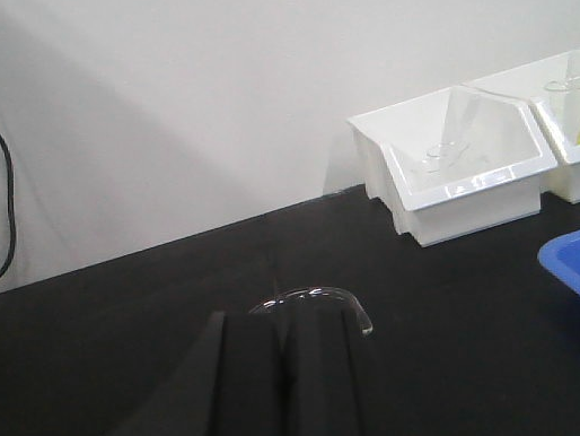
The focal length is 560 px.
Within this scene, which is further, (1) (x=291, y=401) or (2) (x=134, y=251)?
(2) (x=134, y=251)

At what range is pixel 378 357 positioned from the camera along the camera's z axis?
17.42 inches

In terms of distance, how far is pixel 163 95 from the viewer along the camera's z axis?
0.769 metres

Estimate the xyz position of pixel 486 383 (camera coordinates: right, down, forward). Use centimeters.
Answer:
(13.4, 11.3, 38.5)

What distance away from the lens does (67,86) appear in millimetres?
755

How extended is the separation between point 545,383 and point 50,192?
2.229 feet

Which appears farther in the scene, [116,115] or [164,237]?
[164,237]

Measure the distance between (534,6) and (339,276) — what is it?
0.496m

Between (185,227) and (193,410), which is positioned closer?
(193,410)

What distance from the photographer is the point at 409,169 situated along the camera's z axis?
74.7 cm

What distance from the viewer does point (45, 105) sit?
2.494 feet

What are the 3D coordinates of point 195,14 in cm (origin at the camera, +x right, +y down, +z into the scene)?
(-12.5, -27.1, 74.1)

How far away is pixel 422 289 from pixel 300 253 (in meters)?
0.185

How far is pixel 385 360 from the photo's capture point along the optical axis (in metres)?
0.437

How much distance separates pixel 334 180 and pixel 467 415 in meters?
0.503

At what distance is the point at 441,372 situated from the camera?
0.408 m

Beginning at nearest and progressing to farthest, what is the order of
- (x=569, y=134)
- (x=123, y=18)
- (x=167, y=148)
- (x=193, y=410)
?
(x=193, y=410) → (x=569, y=134) → (x=123, y=18) → (x=167, y=148)

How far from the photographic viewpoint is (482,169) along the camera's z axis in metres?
0.654

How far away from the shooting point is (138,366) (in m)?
0.529

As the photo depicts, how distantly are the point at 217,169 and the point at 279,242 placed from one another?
16.8 cm

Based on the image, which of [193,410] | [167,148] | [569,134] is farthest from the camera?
[167,148]

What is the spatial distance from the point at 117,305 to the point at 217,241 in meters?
0.166

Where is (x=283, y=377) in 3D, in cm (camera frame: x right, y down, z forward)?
(-0.1, 2.7, 9.5)
